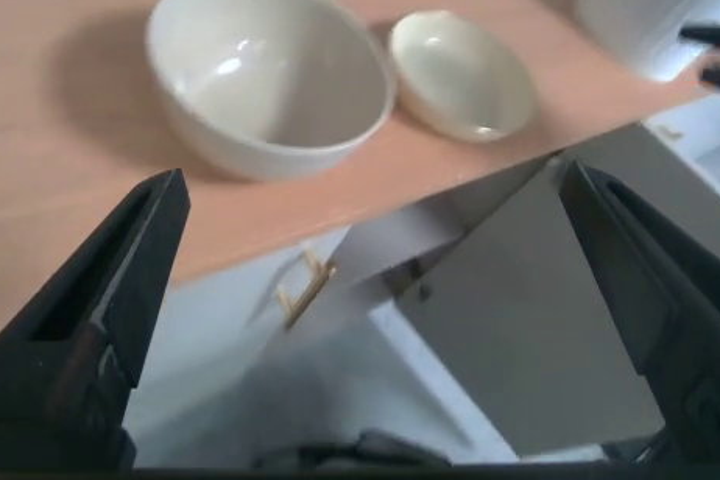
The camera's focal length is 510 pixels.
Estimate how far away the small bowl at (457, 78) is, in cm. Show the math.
Physical size ≈ 13.4 cm
Edges: (395, 25), (517, 129)
Size in pixels = √((517 - 395)² + (129 - 25)²) = 160 px
Distance = focal length × physical size / size in pixels = 510 × 13.4 / 160 = 42.7 cm
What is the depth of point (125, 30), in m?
0.340
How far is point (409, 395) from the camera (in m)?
1.083
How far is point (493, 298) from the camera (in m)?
0.851
